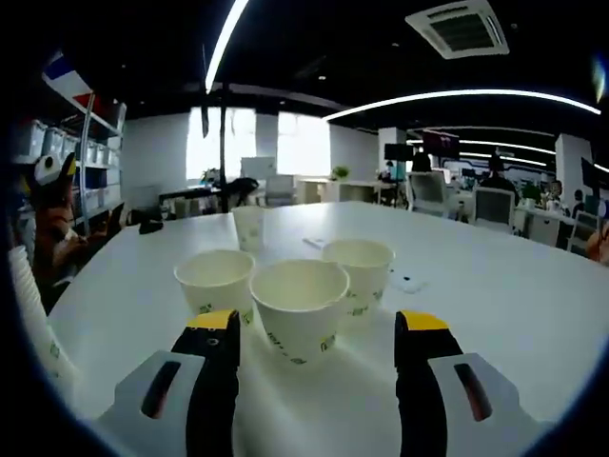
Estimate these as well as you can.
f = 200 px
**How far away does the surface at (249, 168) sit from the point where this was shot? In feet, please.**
15.2 ft

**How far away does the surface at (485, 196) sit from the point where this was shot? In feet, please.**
4.1 ft

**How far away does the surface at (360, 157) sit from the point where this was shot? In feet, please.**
21.0 ft

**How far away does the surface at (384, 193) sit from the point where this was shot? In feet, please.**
13.7 ft

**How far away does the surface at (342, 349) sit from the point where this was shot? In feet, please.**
0.5 ft

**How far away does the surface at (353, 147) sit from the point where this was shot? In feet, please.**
20.4 ft

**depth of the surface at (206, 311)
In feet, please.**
0.4 ft

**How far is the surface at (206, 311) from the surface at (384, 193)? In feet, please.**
14.5 ft

